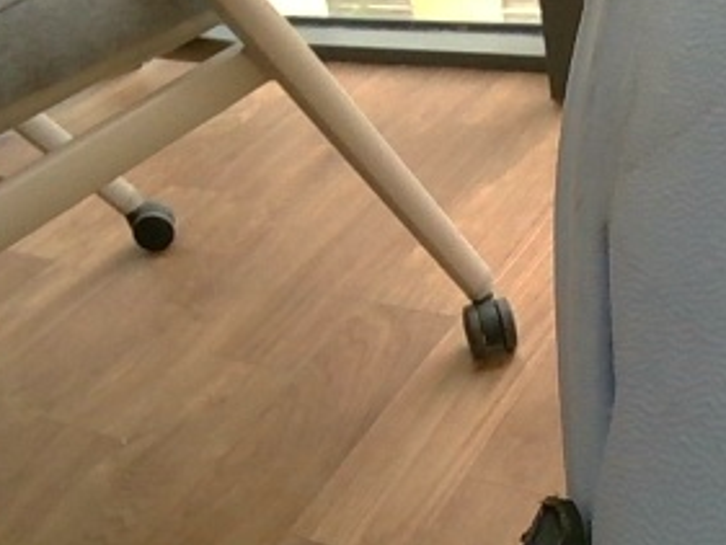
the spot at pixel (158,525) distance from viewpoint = 87.6 centimeters.
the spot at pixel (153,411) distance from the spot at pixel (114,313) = 21.0 centimeters.
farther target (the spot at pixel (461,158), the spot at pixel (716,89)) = The spot at pixel (461,158).
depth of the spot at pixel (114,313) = 119.0 centimeters.
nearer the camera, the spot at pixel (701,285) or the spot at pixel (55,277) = The spot at pixel (701,285).
